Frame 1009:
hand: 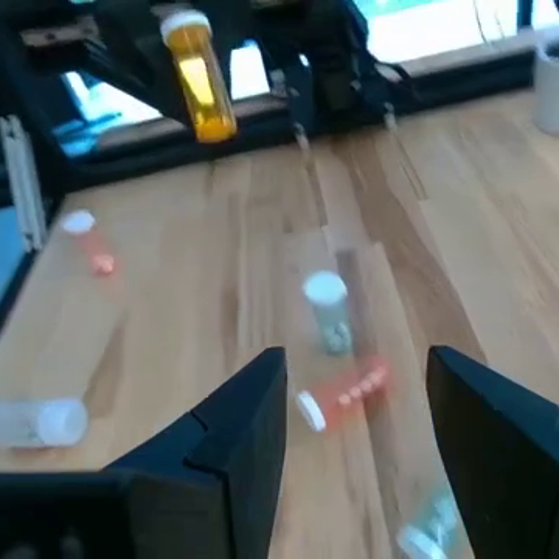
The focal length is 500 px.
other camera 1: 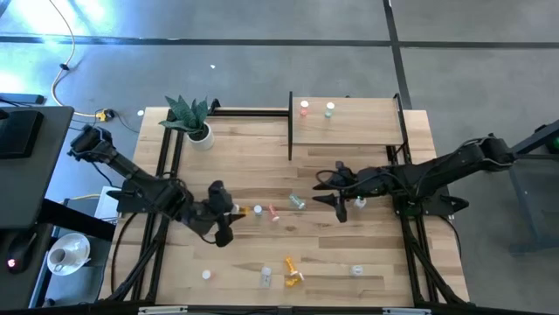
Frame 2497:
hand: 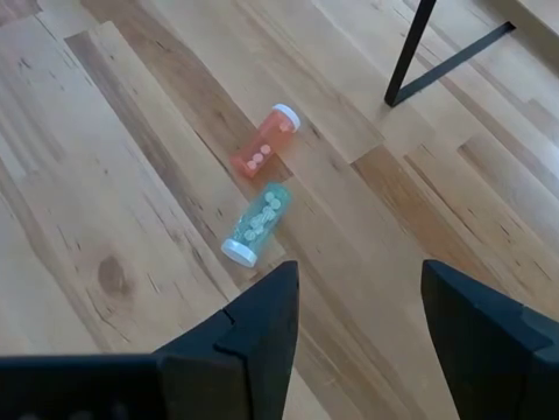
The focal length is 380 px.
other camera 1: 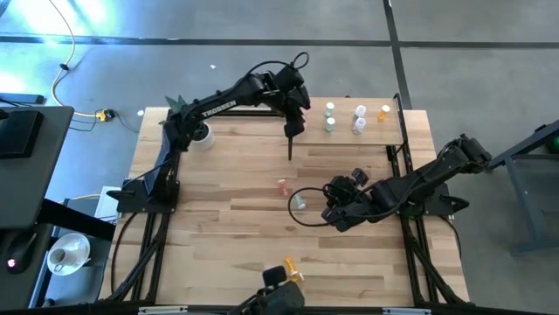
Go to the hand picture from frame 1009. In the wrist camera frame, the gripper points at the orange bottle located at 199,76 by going up.
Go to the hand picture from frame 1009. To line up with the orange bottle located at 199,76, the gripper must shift left.
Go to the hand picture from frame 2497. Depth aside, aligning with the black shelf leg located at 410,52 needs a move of 0.051 m right and 0.069 m up.
